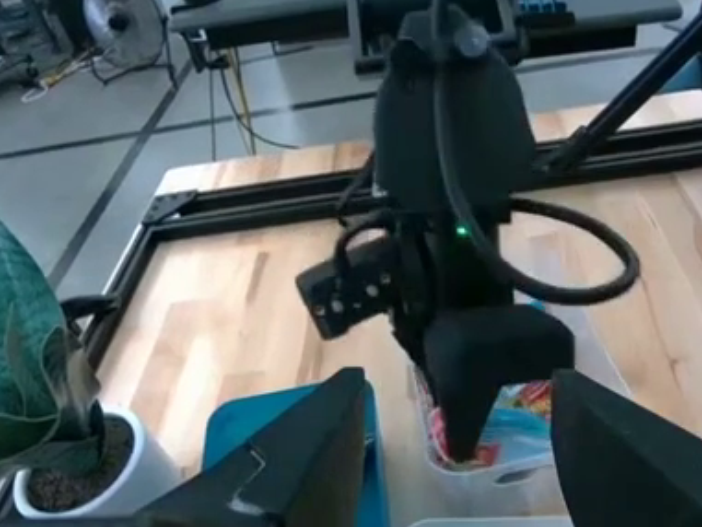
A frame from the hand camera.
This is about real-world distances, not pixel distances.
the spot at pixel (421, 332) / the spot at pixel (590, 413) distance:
9 inches
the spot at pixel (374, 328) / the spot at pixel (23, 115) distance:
142 inches
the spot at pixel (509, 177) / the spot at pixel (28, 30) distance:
171 inches
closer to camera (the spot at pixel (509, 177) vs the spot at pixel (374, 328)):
the spot at pixel (509, 177)
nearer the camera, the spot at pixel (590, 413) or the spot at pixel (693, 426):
the spot at pixel (590, 413)
